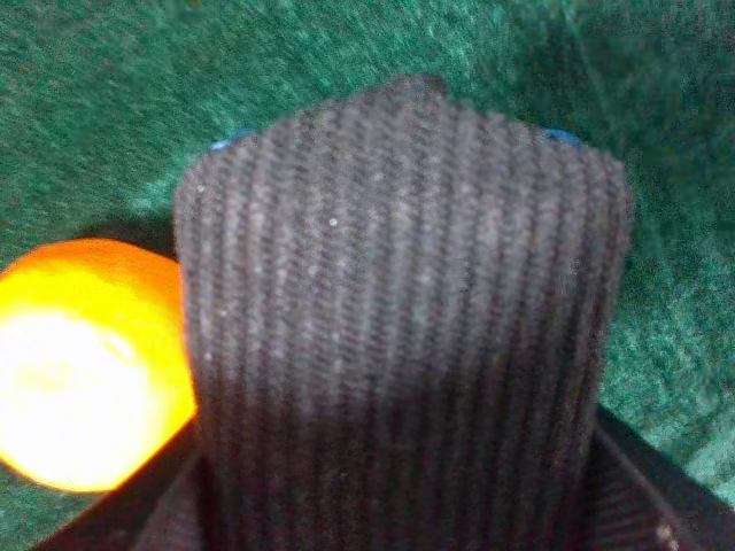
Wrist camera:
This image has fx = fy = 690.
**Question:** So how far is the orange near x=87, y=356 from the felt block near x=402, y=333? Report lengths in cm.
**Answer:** approx. 13.2 cm

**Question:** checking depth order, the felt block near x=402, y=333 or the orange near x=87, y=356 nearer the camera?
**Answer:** the felt block

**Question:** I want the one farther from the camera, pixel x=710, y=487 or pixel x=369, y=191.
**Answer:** pixel x=710, y=487

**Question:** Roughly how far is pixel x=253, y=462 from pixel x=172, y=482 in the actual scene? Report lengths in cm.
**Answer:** approx. 1.2 cm

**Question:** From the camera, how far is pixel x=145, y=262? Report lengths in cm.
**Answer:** approx. 20.4 cm

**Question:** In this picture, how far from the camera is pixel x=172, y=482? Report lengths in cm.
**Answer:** approx. 9.3 cm

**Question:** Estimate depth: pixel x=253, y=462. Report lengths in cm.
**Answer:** approx. 8.9 cm

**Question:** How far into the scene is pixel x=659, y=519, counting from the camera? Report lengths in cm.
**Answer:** approx. 8.2 cm

